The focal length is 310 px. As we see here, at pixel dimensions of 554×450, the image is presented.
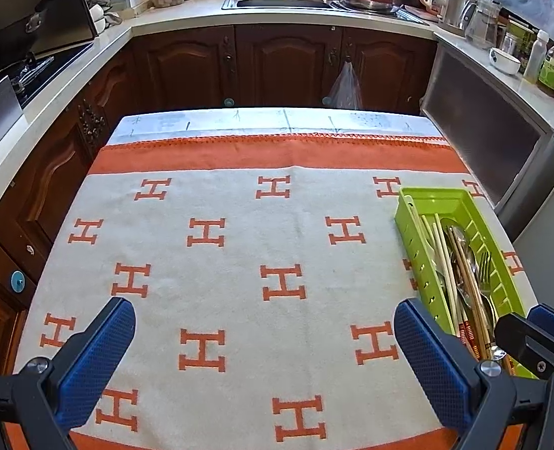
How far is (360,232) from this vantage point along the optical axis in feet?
1.252

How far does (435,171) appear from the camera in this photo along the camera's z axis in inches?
18.56

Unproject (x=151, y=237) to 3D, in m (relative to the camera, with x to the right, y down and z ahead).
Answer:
(-0.156, 0.016, 0.364)

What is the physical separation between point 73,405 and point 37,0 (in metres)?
1.005

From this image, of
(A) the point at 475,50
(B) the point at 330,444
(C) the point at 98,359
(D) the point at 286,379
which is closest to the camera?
(C) the point at 98,359

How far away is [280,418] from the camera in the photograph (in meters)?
0.240

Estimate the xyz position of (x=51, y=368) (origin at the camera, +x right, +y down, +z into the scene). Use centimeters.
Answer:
(-6.1, 4.1, 6.1)

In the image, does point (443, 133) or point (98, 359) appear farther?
point (443, 133)

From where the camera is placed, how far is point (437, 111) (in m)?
0.959

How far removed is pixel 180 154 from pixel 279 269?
0.260 metres

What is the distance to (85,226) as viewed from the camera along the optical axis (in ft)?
1.205

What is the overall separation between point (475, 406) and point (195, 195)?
1.312 feet

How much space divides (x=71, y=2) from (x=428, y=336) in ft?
3.481

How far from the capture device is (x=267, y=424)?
23.5cm

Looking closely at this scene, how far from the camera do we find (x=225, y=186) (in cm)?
42.6

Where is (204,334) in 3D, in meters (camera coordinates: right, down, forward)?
(-0.071, 0.110, 0.290)

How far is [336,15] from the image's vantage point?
827mm

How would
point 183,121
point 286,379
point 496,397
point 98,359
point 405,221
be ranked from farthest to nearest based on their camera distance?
point 183,121 → point 405,221 → point 286,379 → point 98,359 → point 496,397

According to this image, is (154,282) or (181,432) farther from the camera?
(154,282)

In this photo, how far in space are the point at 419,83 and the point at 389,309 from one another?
1.063m

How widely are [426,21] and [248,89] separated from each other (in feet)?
2.636

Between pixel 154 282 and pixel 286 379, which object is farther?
pixel 154 282

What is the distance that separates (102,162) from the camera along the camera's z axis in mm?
457
